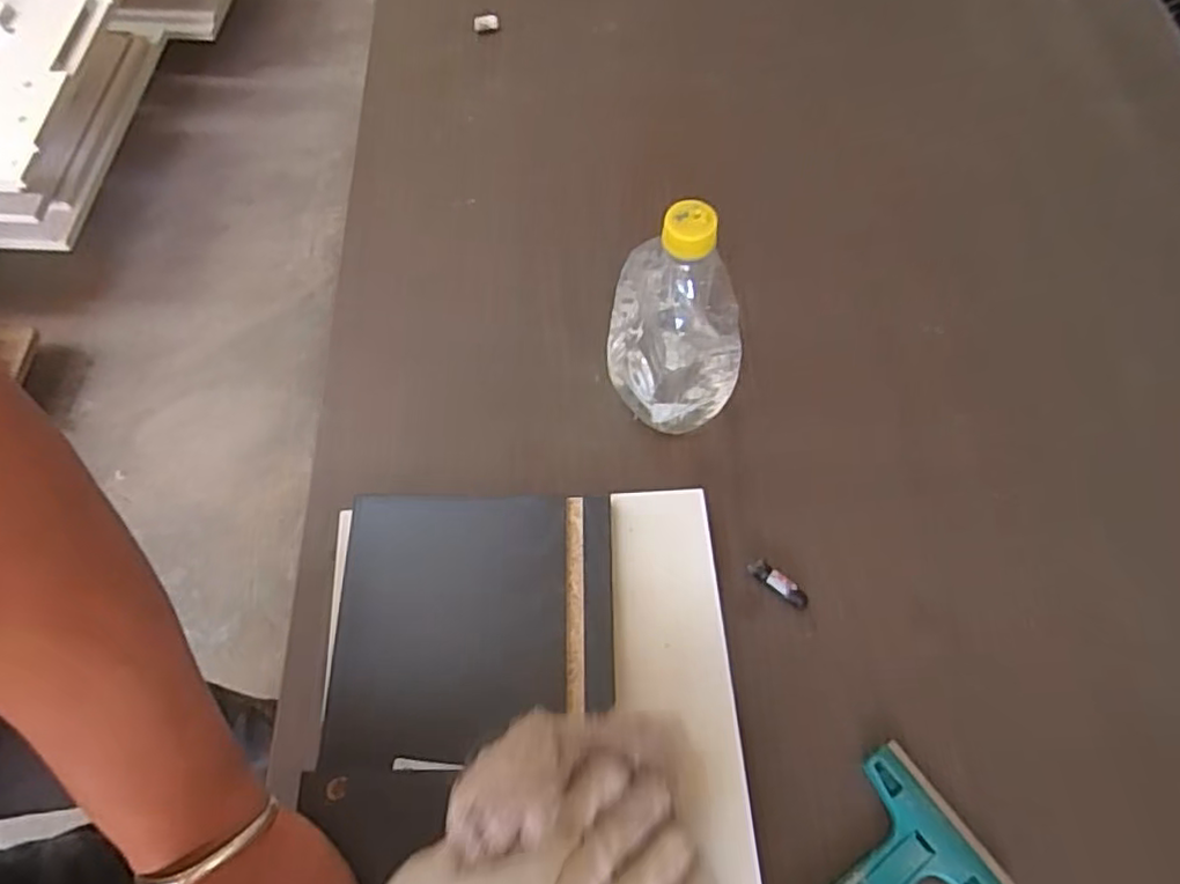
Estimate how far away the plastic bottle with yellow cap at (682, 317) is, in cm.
49.2
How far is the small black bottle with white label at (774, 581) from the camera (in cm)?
50.8
